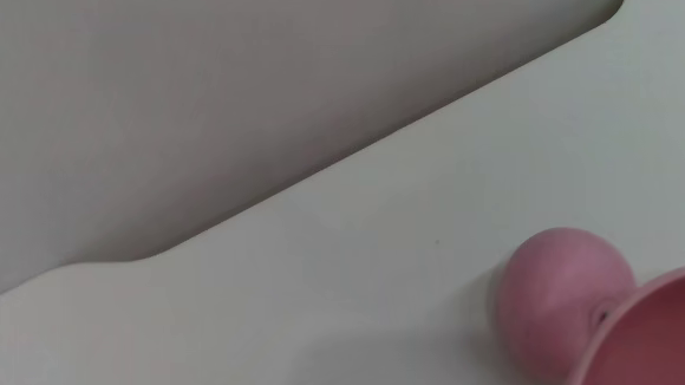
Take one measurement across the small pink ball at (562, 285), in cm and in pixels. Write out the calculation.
Real size: about 6.5 cm
Edges: (508, 354), (600, 239)
Apparent size = sqrt((600 - 508)^2 + (354 - 239)^2) = 147 px
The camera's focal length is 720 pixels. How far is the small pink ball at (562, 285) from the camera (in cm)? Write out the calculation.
Depth = focal length * real size / apparent size = 720 * 6.5 / 147 = 31.8 cm
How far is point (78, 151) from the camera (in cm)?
33.9
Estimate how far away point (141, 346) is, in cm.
35.8
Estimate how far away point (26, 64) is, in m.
0.29
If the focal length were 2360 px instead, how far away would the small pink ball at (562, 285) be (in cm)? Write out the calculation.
Depth = focal length * real size / apparent size = 2360 * 6.5 / 147 = 104.4 cm
